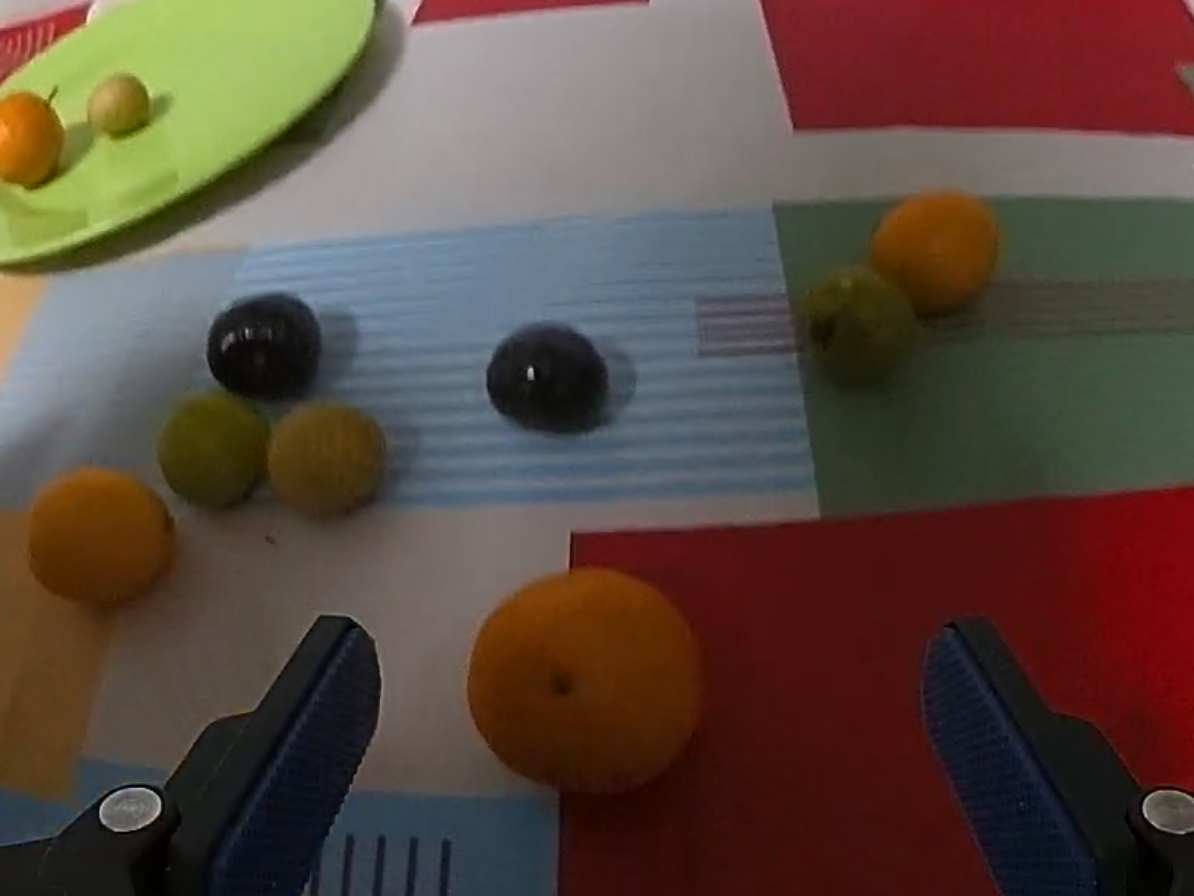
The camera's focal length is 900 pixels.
Which one, the larger orange at 583,677 or the green fruit at 860,328, is not the rightmost of the two? Answer: the larger orange
If I tell you to grab whichever is farther left in the image, which do you take, the larger orange at 583,677 or the green fruit at 860,328? Answer: the larger orange
Looking at a transparency of this image from its reverse side, is the green plate at 236,50 to the left or right? Answer: right
Would a stick that only spans the distance from the camera to the larger orange at 583,677 be long enough to touch the green fruit at 860,328 from the camera? Answer: no
